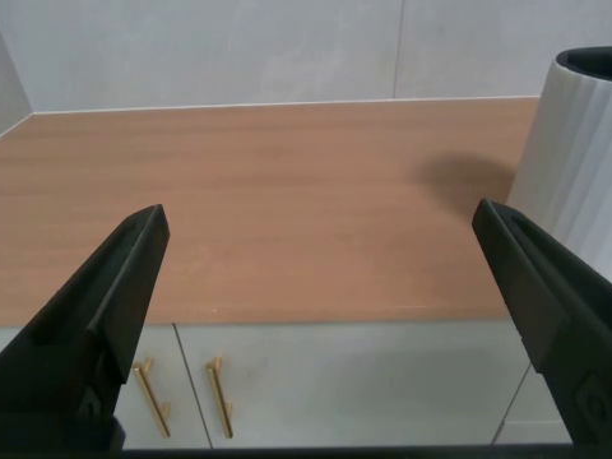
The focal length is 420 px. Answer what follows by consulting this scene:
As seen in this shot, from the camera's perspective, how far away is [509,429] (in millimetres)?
584

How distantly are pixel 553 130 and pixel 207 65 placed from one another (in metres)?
0.674

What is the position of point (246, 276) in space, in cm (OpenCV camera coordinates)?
(-6.3, 4.9, 44.0)

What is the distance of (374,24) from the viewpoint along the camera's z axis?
0.825 metres

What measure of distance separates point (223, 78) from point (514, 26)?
0.598 m

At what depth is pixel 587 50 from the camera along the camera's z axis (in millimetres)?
420

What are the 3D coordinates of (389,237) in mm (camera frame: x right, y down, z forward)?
(99, 10, 497)

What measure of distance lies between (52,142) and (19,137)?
0.284 feet

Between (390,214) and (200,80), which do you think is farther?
(200,80)

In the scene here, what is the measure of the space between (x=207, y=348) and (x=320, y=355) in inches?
4.80

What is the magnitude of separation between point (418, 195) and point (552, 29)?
56.9 cm

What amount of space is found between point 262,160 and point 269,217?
17.5 cm

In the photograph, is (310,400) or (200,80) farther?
(200,80)

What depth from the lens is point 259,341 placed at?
430 mm

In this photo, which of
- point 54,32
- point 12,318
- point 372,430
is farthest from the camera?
point 54,32

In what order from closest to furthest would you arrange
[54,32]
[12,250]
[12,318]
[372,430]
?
[12,318] → [12,250] → [372,430] → [54,32]

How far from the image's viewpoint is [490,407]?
1.781 ft

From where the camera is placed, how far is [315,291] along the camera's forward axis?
0.420 metres

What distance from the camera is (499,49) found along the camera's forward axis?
0.867 meters

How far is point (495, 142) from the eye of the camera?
731 mm

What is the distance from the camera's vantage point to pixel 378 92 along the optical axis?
906mm

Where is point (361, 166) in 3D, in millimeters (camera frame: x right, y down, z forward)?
(86, -99, 653)

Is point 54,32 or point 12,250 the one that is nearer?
point 12,250
